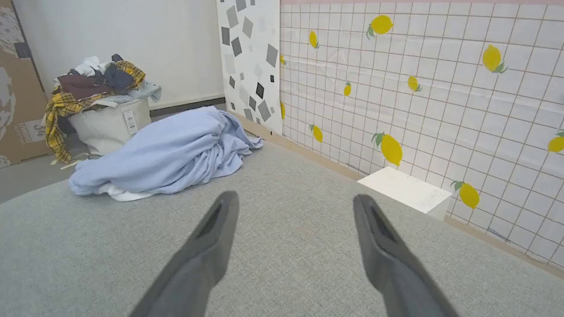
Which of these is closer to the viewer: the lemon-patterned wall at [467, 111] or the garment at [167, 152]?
the garment
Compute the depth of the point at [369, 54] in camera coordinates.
around 91.1cm
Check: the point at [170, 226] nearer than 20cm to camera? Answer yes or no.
no
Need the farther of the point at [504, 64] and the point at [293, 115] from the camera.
the point at [293, 115]
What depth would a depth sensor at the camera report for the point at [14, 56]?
around 121.9cm
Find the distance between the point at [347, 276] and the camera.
around 27.0cm
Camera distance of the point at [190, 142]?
around 42.5cm
